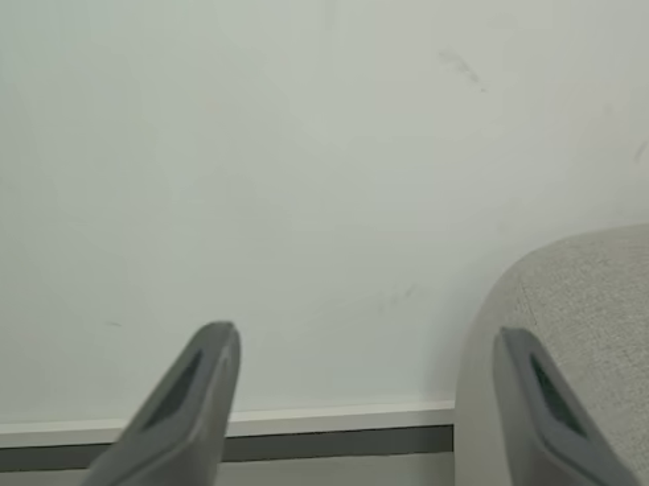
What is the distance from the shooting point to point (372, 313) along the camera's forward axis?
0.65m

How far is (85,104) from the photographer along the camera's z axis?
57.9cm

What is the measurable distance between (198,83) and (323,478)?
442mm

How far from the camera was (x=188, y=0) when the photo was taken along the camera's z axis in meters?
0.54

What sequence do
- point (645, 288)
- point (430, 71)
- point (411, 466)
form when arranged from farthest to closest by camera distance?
point (411, 466) → point (430, 71) → point (645, 288)

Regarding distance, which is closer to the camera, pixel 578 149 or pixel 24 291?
pixel 578 149

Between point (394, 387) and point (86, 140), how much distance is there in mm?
390

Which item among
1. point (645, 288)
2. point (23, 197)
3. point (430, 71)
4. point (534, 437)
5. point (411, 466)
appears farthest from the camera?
point (411, 466)

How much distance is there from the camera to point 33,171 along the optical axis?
1.996ft

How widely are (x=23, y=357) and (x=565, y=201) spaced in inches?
22.86

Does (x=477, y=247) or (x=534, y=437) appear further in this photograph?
(x=477, y=247)

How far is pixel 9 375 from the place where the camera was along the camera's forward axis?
714 mm

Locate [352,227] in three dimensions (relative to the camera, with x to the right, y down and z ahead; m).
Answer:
(0.025, -0.014, 0.611)

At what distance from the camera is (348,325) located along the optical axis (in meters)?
0.66

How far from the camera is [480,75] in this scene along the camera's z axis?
1.781ft

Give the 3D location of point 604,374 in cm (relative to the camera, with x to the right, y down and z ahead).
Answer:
(14.4, 6.8, 31.7)

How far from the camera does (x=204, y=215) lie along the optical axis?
616 millimetres

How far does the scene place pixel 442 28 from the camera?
53.0cm

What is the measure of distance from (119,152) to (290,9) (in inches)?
7.79

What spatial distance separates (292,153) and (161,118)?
0.380 ft

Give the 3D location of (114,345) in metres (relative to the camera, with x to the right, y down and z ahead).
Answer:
(-0.222, 0.109, 0.687)

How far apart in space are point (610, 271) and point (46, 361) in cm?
58.0
